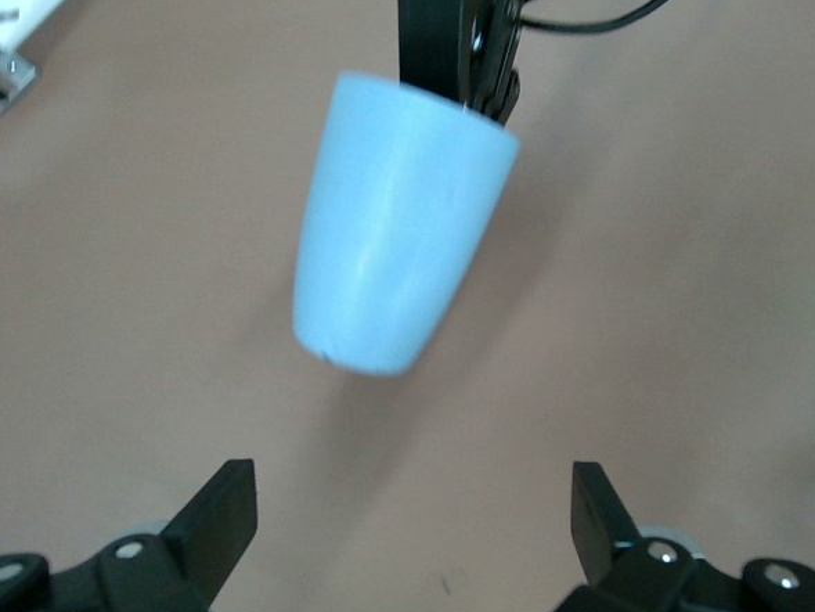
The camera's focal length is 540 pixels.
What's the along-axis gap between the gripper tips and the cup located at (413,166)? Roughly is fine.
About 0.08 m.
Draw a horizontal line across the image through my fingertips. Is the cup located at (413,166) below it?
No.
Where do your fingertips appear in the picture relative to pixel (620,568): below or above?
In the picture, the fingertips are above pixel (620,568).
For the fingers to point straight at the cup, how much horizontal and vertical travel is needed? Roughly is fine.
About 0.00 m to the left and 0.11 m up.
